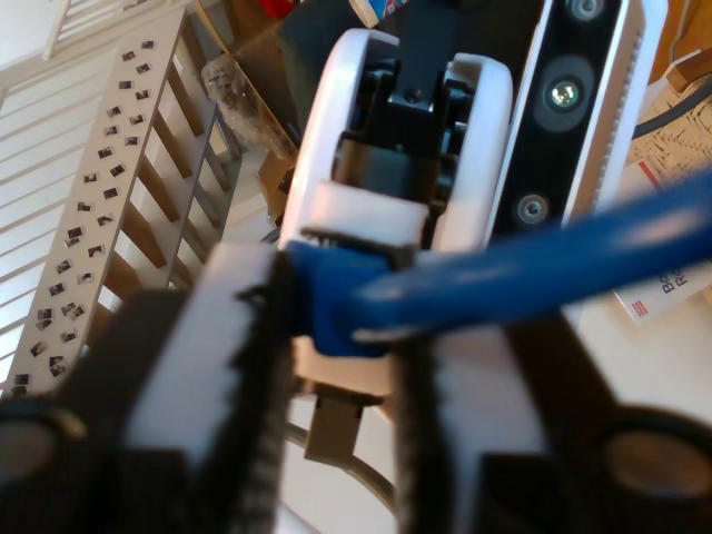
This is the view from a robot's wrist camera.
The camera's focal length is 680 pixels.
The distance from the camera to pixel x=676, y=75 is 125 cm.
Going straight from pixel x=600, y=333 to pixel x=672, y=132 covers 42 cm.
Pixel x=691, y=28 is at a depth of 176 cm.
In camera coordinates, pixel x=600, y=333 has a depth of 141 cm.
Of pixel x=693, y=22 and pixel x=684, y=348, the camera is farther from pixel x=693, y=22.
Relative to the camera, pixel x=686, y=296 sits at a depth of 137 cm.
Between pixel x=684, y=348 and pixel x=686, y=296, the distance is 13 cm.
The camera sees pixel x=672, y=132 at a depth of 135 cm.
